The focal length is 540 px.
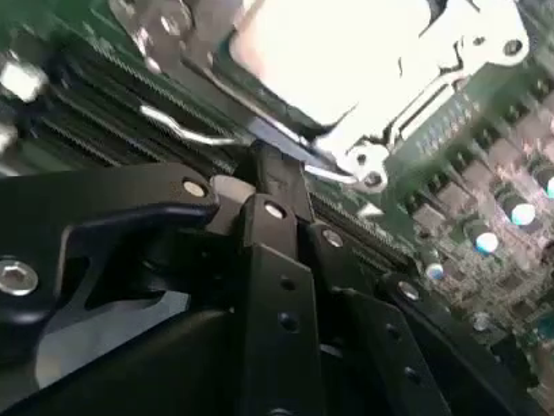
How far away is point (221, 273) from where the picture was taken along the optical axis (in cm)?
10.8

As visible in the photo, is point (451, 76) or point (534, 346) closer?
point (451, 76)

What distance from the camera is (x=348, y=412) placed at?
0.265 feet

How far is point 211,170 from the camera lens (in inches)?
6.89

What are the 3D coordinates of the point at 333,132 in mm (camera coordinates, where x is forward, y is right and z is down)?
(164, 17, -23)

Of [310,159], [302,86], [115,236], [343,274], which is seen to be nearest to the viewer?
[115,236]

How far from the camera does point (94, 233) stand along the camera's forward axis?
0.087 meters

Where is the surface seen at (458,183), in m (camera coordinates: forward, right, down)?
(0.180, 0.059, -0.008)

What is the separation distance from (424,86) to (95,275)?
0.110 m

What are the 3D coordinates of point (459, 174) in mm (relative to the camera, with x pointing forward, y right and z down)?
(178, 59, -11)

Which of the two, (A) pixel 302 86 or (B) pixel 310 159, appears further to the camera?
(B) pixel 310 159

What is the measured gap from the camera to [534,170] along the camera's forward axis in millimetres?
185

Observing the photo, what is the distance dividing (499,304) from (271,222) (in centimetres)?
14.4

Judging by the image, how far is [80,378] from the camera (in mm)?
65

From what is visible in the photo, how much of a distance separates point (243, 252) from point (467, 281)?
13.9 cm

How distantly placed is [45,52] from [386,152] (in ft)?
0.343

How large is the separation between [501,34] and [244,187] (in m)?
0.086

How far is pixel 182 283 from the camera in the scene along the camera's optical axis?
0.359 ft

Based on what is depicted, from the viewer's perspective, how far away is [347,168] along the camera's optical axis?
0.571 feet

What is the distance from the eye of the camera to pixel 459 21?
148 mm

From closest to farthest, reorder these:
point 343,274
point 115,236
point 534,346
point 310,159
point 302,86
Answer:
point 115,236, point 343,274, point 302,86, point 310,159, point 534,346

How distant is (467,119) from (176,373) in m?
0.134

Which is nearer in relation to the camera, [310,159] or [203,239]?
[203,239]
